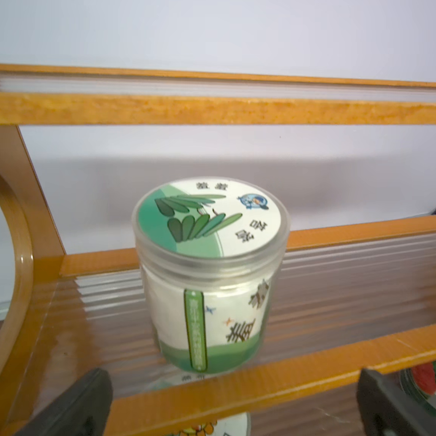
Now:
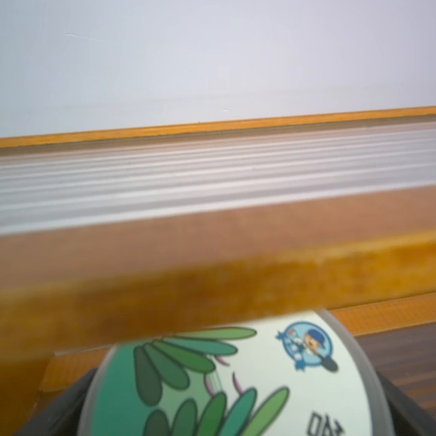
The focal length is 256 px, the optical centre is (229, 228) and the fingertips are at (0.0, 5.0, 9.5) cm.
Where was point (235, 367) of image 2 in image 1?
[213, 207]
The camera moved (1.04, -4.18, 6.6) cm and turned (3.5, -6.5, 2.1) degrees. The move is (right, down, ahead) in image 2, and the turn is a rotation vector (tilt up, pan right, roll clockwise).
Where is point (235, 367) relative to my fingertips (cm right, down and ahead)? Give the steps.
Match in image 1: (213, 207)
Lens distortion: small, but non-square pixels can throw off triangulation
Depth by eye ≈ 7.3 cm
Right of the camera ≈ 0.2 cm
Down from the camera ≈ 3.7 cm
From the fingertips = (right, down, depth) - fingertips = (0.2, 3.7, 7.3) - (0.0, 5.0, 9.5) = (0.2, -1.3, -2.2) cm
Between the fingers? no
